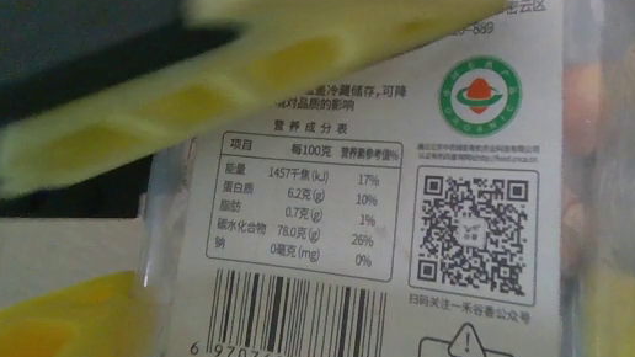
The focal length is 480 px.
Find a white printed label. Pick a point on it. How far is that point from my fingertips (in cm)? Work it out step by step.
Where the fingertips would meet: pixel (371, 296), depth ≈ 9.3 cm
White printed label: pixel (373, 229), depth ≈ 6.6 cm
Forward = object depth - fingertip depth = 6.6 - 9.3 = -2.7 cm
Right of the fingertips ≈ 0.0 cm
Down from the fingertips ≈ -1.9 cm
Distance = √(forward² + right² + down²) = √((-2.7)² + 0.0² + (-1.9)²) = 3.3 cm
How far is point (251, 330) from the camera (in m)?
0.069
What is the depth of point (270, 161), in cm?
7.3
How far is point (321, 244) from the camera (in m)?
0.068
